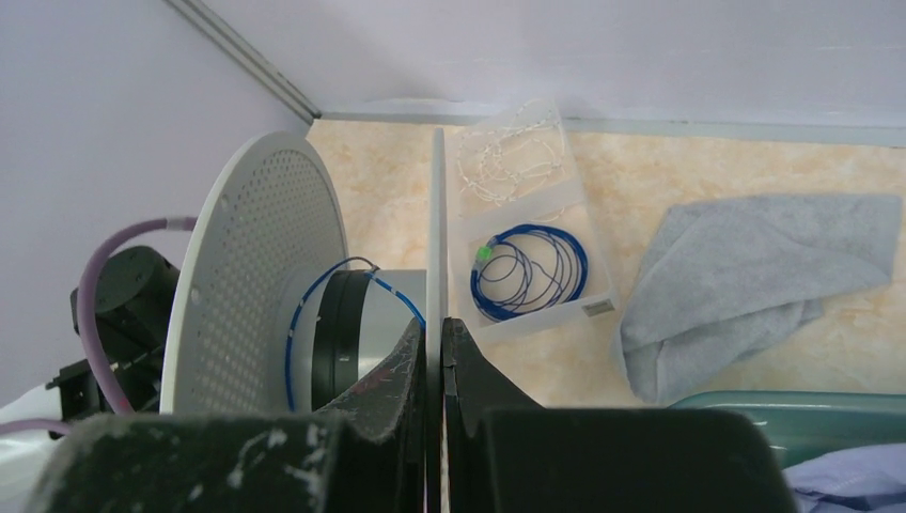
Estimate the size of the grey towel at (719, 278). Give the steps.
Real size: about 27.1 cm
Opposite edges: (616, 335), (873, 194)
Apparent size = sqrt((873 - 616)^2 + (335 - 194)^2) = 293 px
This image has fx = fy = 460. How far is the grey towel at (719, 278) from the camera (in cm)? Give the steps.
Depth = focal length * real size / apparent size = 460 * 27.1 / 293 = 42.5 cm
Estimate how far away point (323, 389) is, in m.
0.171
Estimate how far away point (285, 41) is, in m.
0.767
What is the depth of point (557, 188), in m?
0.564
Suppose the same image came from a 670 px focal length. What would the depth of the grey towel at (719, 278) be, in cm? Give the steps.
Depth = focal length * real size / apparent size = 670 * 27.1 / 293 = 62.0 cm
